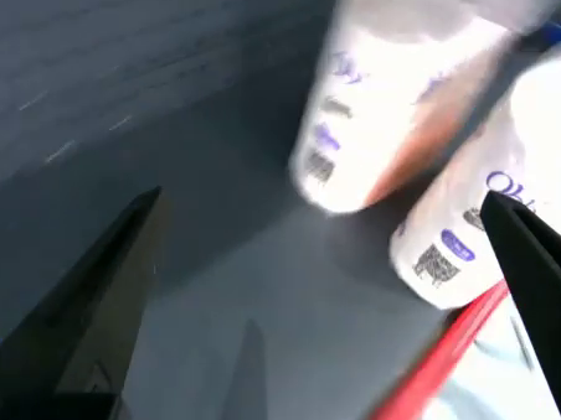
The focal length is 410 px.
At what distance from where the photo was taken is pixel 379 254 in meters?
0.317

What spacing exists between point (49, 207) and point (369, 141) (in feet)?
0.791

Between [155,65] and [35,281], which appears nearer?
[35,281]

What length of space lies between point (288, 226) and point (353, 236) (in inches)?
2.07

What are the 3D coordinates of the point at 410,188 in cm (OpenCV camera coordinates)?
(11.7, -1.9, 36.1)

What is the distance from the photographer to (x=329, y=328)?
0.903ft

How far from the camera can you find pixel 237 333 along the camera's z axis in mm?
266

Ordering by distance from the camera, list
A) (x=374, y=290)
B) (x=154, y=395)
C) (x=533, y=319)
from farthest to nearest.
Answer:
(x=374, y=290)
(x=154, y=395)
(x=533, y=319)

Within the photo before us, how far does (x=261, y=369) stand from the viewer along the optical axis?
25.3 cm

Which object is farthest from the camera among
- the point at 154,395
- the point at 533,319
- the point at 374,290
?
the point at 374,290

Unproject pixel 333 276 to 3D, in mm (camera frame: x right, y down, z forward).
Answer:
(40, 50, 300)

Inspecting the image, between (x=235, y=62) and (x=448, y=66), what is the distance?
0.753 ft

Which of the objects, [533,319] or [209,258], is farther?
[209,258]

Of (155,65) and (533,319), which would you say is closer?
(533,319)

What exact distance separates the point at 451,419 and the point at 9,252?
1.040 ft

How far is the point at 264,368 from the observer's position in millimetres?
254

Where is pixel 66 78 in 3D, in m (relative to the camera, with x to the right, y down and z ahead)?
(-0.157, -0.096, 0.305)

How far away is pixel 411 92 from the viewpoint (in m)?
0.233

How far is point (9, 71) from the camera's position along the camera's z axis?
0.277m

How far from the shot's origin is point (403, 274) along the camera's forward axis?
289 mm

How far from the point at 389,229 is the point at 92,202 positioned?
0.236 meters

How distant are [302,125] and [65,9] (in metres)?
0.210

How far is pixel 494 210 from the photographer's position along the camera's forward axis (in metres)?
0.119
